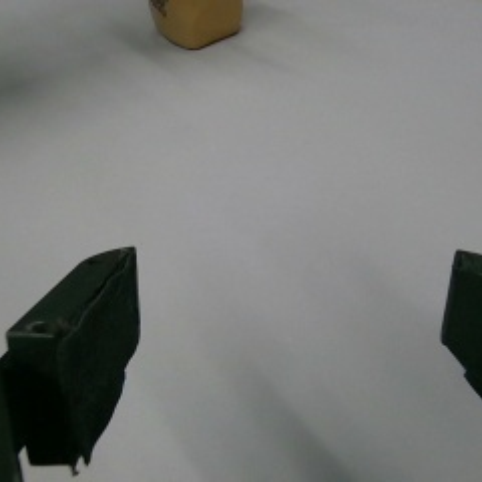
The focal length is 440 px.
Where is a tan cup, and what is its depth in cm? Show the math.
Pixel: (197, 23)
Edges: (157, 25), (239, 25)
Apparent span = 239 - 157 = 82 px
Real span: about 6.8 cm
Distance from the camera = focal length * real span / apparent span = 440 * 6.8 / 82 = 36.5 cm
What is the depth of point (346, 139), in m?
0.261
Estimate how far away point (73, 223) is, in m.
0.242
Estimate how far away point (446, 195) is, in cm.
22.1
